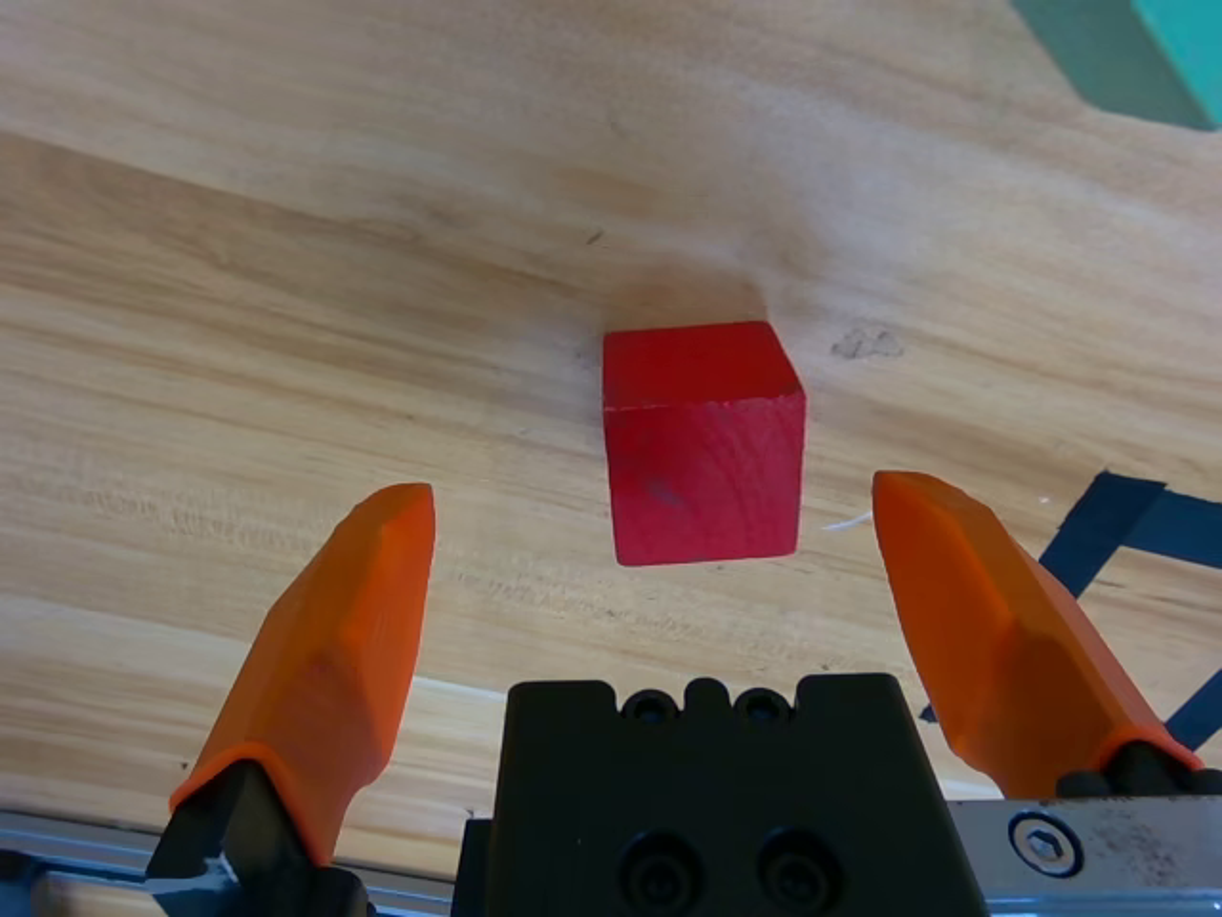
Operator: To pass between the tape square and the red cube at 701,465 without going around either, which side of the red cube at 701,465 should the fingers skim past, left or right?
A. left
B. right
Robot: B.
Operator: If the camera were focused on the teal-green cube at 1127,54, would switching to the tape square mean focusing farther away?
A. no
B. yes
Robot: B.
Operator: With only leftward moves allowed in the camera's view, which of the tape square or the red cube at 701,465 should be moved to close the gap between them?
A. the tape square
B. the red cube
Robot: A.
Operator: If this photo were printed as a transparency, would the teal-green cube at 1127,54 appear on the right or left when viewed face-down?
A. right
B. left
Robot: B.
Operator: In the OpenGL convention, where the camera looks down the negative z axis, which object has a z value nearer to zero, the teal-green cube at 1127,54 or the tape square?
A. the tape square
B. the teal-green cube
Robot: B.
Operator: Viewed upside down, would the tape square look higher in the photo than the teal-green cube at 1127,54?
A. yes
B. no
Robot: A.
